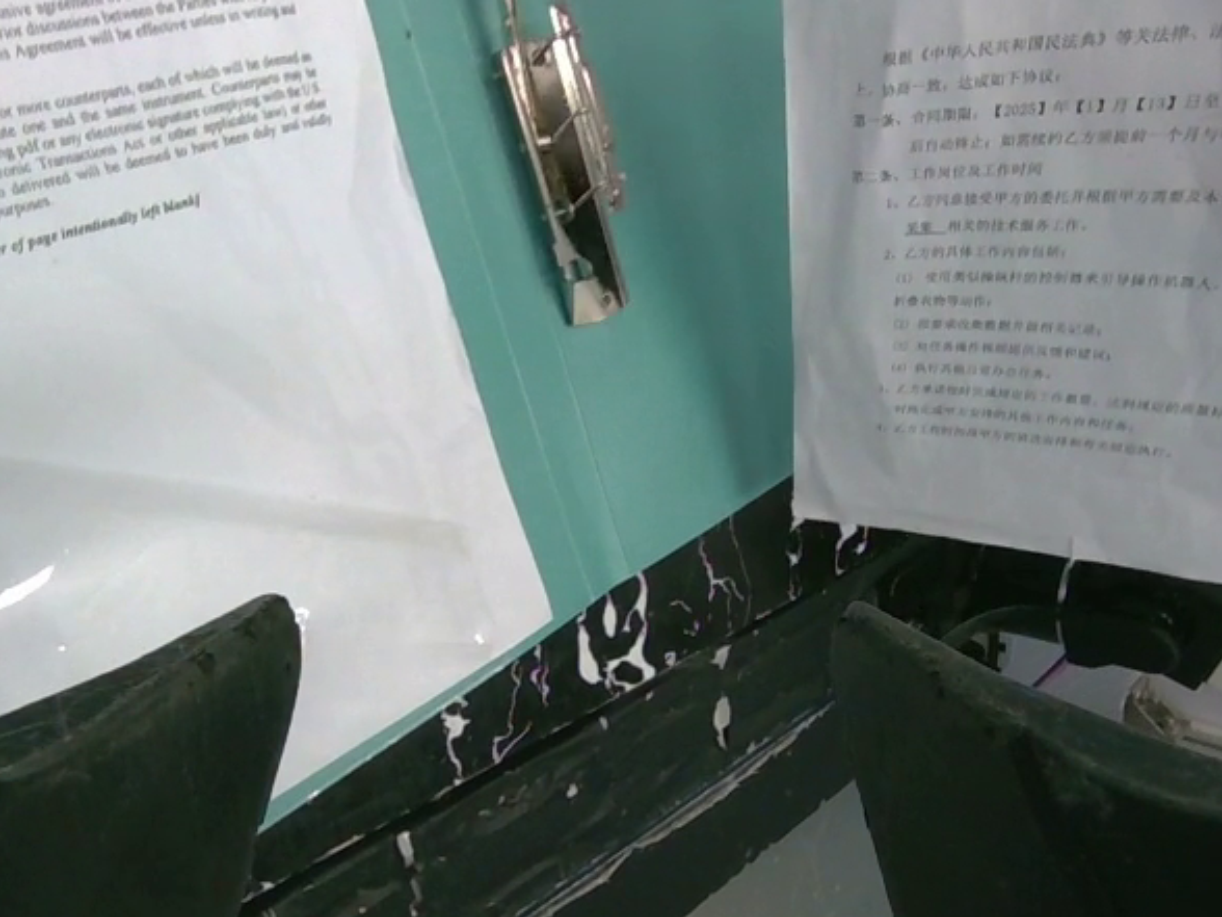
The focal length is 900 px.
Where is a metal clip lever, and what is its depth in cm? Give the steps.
Pixel: (564, 125)
Endpoints: (532, 167), (612, 145)
Apparent span = sqrt((612 - 532)**2 + (167 - 145)**2) = 83 px
Actual span ~ 3.1 cm
Distance = focal length * actual span / apparent span = 900 * 3.1 / 83 = 33.6 cm
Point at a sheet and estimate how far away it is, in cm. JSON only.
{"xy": [1133, 292], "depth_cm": 27.1}
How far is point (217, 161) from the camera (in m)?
0.251
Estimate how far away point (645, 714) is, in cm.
39.4
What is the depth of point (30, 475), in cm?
23.3
